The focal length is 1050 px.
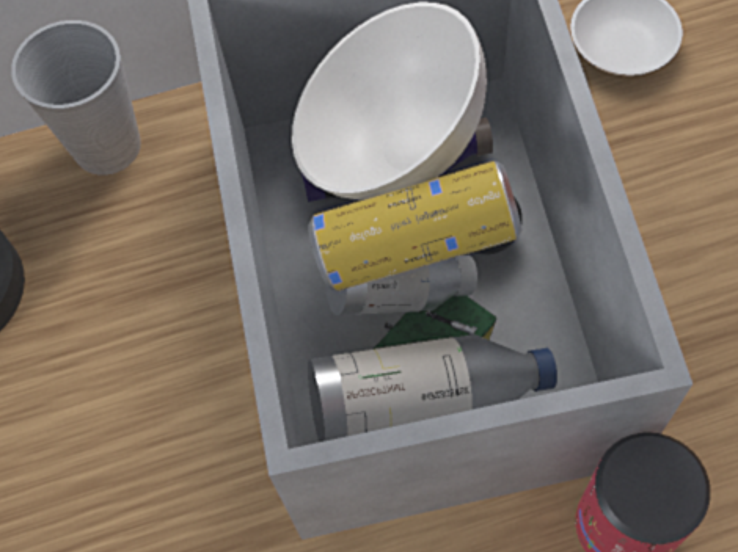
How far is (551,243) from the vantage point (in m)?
0.865

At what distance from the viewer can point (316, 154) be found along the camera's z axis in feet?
2.546

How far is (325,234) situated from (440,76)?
0.172 metres

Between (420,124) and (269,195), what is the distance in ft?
0.585

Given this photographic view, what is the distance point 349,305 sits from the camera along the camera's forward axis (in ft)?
2.427

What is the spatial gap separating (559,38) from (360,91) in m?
0.153

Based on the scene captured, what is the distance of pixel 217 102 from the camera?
74.0 centimetres

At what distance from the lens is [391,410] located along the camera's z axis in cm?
69.2

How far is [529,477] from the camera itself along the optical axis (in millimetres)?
745

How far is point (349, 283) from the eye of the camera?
0.697 m

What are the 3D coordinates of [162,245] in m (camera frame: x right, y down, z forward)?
(-0.171, -0.025, 0.887)

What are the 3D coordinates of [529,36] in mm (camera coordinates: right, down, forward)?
(123, -183, 812)

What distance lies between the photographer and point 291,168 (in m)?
0.911
